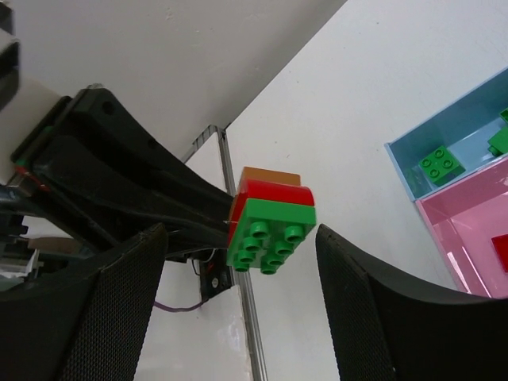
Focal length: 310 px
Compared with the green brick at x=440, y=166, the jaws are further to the left in the image.
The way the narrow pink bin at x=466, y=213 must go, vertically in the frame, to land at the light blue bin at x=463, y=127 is up.
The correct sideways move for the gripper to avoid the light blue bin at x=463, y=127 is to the left.
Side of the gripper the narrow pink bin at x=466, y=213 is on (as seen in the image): right
